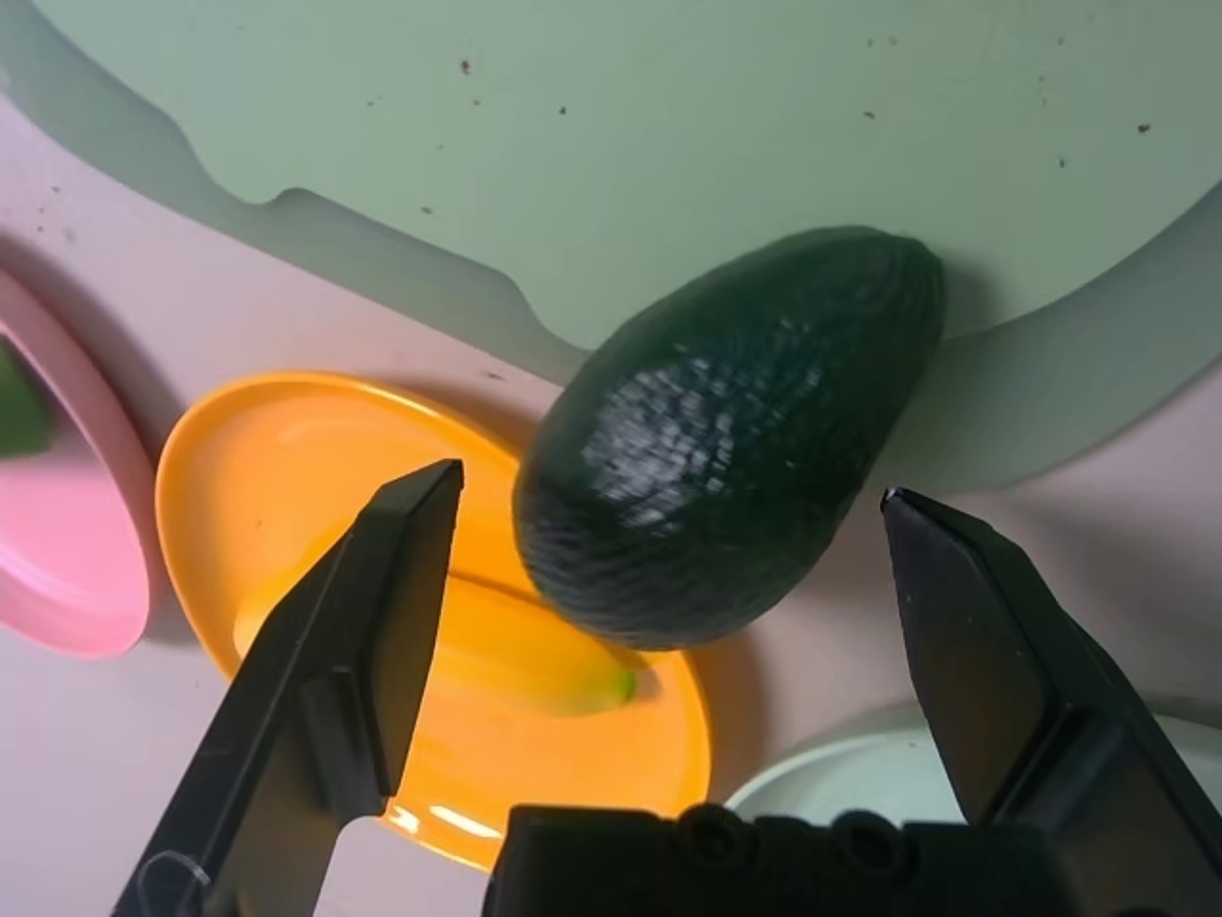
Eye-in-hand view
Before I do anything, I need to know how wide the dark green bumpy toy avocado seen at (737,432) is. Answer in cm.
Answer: 5 centimetres.
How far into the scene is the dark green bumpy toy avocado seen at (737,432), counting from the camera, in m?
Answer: 0.12 metres.
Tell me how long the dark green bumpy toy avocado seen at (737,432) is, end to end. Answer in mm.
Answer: 87 millimetres.
